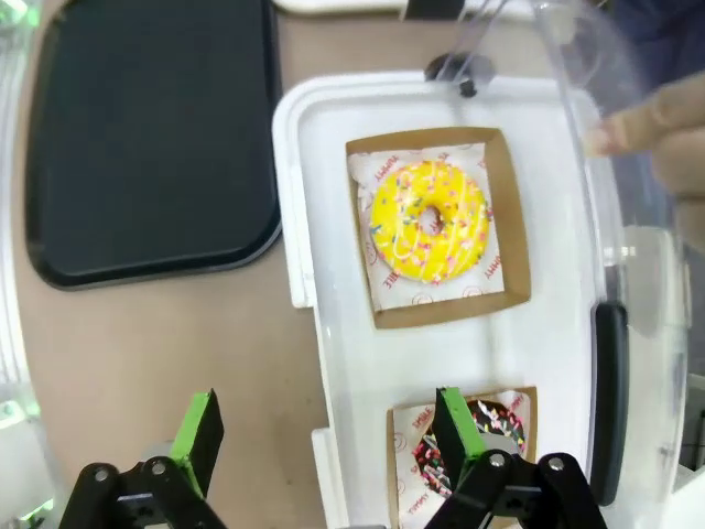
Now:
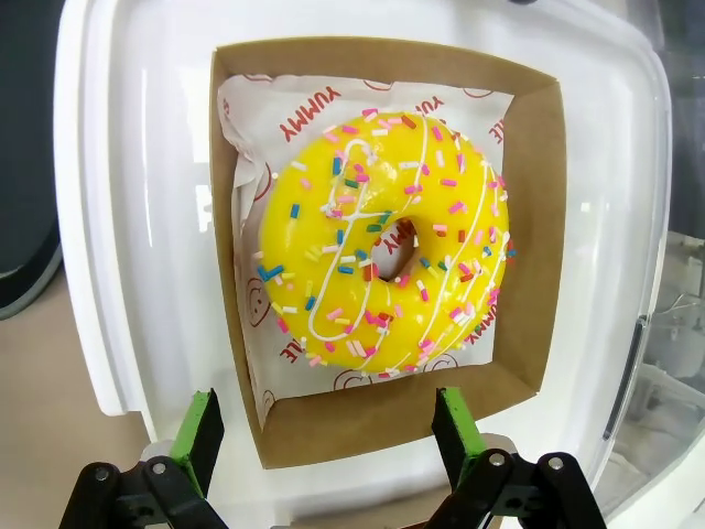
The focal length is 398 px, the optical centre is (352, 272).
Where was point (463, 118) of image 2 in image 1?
[461, 160]
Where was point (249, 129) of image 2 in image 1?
[362, 176]
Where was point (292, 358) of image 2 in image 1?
[389, 286]
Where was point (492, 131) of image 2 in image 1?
[479, 164]
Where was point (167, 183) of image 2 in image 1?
[327, 201]
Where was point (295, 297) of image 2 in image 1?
[386, 237]
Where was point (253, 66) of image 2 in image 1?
[361, 149]
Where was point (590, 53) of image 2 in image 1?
[540, 107]
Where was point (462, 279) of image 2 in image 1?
[461, 226]
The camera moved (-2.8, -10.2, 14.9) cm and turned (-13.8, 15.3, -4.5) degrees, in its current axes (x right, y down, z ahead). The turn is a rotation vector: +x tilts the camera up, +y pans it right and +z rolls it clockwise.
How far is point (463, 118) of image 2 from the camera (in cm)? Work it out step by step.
Same point in image 1: (461, 160)
Lens distortion: too large to triangulate
Depth: about 15.5 cm
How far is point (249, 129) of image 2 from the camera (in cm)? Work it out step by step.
Same point in image 1: (362, 176)
Lens distortion: too large to triangulate
Depth: about 12.5 cm
